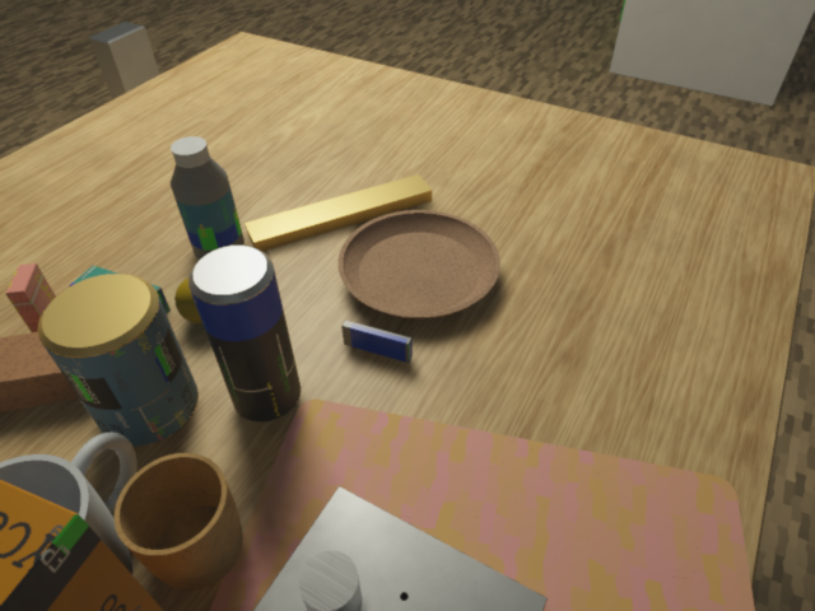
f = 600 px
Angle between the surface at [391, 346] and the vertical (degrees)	1°
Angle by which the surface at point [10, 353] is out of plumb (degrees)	90°
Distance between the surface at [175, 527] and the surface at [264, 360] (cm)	12.1 cm
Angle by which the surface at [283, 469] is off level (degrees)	0°
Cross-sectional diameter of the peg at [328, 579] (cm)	3.2 cm
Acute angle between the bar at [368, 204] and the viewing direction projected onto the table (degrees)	65°
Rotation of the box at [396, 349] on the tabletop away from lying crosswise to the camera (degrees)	21°
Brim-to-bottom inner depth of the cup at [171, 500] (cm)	5.8 cm
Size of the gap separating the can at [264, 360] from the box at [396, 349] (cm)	5.0 cm
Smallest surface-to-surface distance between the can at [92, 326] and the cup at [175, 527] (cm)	5.8 cm
